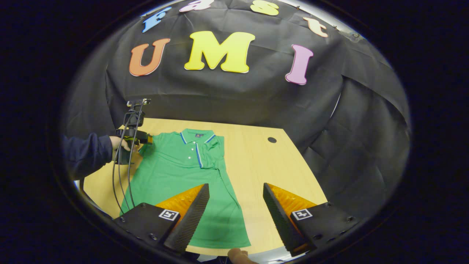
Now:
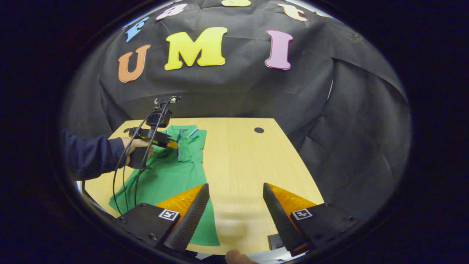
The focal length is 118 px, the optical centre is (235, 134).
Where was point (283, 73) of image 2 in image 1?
[298, 87]
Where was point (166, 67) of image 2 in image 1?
[186, 66]
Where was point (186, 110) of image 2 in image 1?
[201, 113]
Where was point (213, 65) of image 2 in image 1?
[236, 71]
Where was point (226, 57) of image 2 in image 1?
[250, 66]
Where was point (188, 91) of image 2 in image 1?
[207, 94]
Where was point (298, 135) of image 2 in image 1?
[301, 145]
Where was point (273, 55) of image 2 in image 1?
[294, 70]
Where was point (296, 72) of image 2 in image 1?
[309, 87]
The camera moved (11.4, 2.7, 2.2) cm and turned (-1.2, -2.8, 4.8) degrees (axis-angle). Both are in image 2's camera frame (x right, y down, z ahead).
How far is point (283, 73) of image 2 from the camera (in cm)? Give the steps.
In image 1: (298, 87)
Lens distortion: too large to triangulate
Depth ≈ 54.4 cm
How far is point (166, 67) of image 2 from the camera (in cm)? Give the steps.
In image 1: (186, 66)
Lens distortion: too large to triangulate
Depth ≈ 47.9 cm
